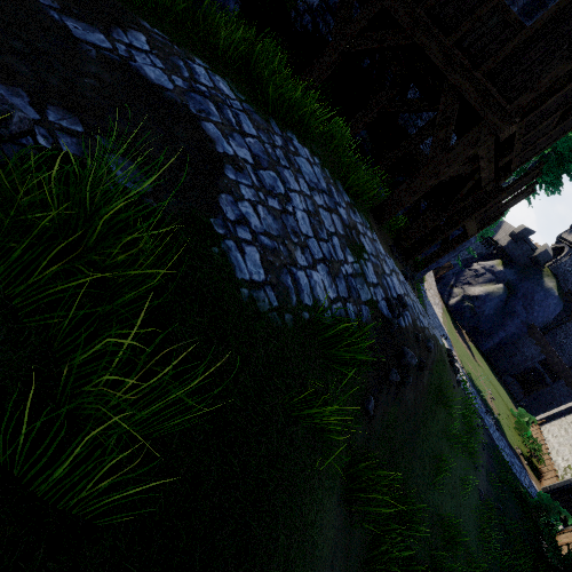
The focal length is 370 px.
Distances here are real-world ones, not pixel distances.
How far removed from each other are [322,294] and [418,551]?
5.00 metres

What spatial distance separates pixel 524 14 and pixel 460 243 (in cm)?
1083

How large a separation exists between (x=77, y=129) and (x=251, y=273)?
153 centimetres

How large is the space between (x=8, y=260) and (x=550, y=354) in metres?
47.6

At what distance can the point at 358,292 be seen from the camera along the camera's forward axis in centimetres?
476

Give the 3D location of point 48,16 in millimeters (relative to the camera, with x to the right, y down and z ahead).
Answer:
(-1978, -2237, 3224)

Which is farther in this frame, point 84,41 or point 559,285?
point 559,285

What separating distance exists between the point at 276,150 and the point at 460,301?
4034cm

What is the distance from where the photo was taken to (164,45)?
4212 millimetres

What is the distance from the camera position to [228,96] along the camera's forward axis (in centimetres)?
451

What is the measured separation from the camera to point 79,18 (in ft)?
11.5

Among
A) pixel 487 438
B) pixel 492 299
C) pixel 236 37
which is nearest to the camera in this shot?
pixel 236 37

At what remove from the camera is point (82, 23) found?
3.49 m

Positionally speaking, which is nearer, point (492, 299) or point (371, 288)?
point (371, 288)

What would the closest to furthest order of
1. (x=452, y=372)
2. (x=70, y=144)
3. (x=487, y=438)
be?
(x=70, y=144) → (x=452, y=372) → (x=487, y=438)

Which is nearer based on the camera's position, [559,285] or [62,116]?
[62,116]

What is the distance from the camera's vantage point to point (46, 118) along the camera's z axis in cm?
241

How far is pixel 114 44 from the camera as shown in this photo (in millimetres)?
3614

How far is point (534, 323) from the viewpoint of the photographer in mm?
39375

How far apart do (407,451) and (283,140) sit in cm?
518

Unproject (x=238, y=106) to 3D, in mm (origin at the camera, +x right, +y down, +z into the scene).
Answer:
(-561, -2132, 4546)

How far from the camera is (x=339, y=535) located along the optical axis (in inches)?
140

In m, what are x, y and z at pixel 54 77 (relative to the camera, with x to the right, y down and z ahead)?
(-1.66, -1.49, 2.74)
